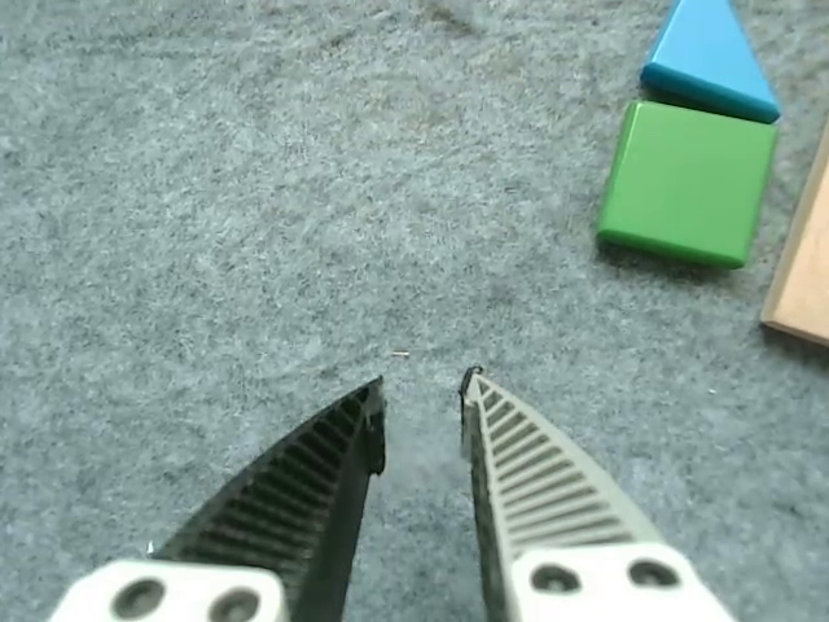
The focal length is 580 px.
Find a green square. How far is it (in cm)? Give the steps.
Location: (687, 187)
Endpoints: (612, 166), (760, 200)
Size in pixels = √((760 - 612)² + (200 - 166)²) = 152 px
Real size ≈ 3.5 cm
Depth = focal length · real size / size in pixels = 580 · 3.5 / 152 = 13.4 cm
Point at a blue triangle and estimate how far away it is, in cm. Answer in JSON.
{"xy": [701, 61], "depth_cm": 14.4}
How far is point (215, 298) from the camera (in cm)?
16.5
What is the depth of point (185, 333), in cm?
16.6
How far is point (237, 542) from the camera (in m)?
0.085
